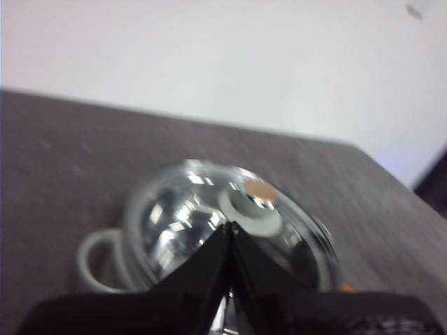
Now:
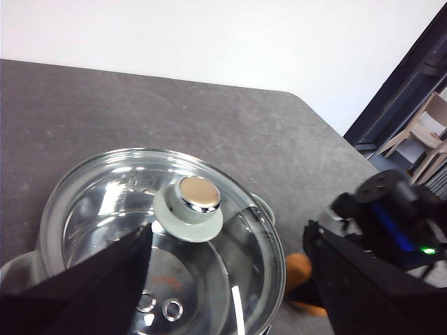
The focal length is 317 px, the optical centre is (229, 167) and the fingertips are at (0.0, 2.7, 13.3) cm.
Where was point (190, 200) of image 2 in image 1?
[252, 194]
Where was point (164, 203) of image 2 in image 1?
[229, 202]
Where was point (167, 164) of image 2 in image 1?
[228, 176]
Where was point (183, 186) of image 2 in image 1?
[247, 183]
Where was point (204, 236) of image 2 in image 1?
[263, 231]
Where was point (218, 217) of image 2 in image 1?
[276, 216]
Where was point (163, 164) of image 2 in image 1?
[225, 176]
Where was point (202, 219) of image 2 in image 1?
[262, 214]
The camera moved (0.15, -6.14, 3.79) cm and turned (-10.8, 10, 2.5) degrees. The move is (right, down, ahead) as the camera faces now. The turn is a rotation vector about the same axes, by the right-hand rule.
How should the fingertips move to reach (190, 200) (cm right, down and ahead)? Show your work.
In image 1: (252, 194)
Lens distortion: small
Corrected for the turn = (252, 194) rotated by (10.8, -10, -2.5) degrees = (196, 134)
Disparity in y = 134 - 200 = -66 px
Pixels from centre = 134 - 167 = -33 px
Depth = (focal length · move down - pixels from centre · move ahead) / disparity = (317 · (-6.14) - (-33) · 3.79) / (-66) = (-1946.38 - (-125.07)) / (-66) = -1821.31 / (-66) = 27.6 cm
Right of the camera = (x - centre x) · depth / focal length = (190 - 229) · 27.6 / 317 = -3.4 cm
Down from the camera = (y - centre y) · depth / focal length = (200 - 167) · 27.6 / 317 = 2.9 cm
From the fingertips = (right, down, depth) - fingertips = (-3.4, 2.9, 27.6) - (0.0, 2.7, 13.3) = (-3.4, 0.2, 14.3) cm
Would closing now pinch that exact spot? no
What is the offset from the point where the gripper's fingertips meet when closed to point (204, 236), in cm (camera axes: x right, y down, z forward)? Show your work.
In image 1: (263, 231)
Lens distortion: small
Corrected for the turn = (263, 231) rotated by (10.8, -10, -2.5) degrees = (209, 170)
Disparity in y = 170 - 236 = -66 px
Pixels from centre = 170 - 167 = 3 px
Depth = (focal length · move down - pixels from centre · move ahead) / disparity = (317 · (-6.14) - 3 · 3.79) / (-66) = (-1946.38 - 11.37) / (-66) = -1957.75 / (-66) = 29.7 cm
Right of the camera = (x - centre x) · depth / focal length = (204 - 229) · 29.7 / 317 = -2.3 cm
Down from the camera = (y - centre y) · depth / focal length = (236 - 167) · 29.7 / 317 = 6.5 cm
From the fingertips = (right, down, depth) - fingertips = (-2.3, 6.5, 29.7) - (0.0, 2.7, 13.3) = (-2.3, 3.8, 16.4) cm
Would closing now pinch that exact spot? no
